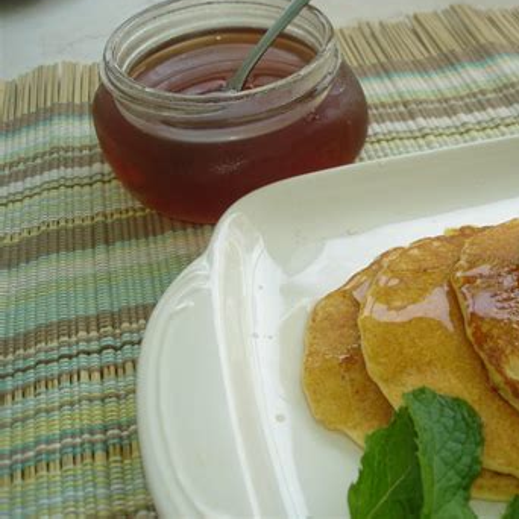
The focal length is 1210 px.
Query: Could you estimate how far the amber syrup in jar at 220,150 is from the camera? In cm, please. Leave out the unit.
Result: 36.4
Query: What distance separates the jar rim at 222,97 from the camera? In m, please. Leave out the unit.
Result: 0.352
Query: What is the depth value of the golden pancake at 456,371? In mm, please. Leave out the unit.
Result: 323
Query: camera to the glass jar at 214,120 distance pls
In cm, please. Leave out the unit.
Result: 35.8
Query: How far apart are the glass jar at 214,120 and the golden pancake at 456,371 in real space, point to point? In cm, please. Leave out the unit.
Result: 10.4
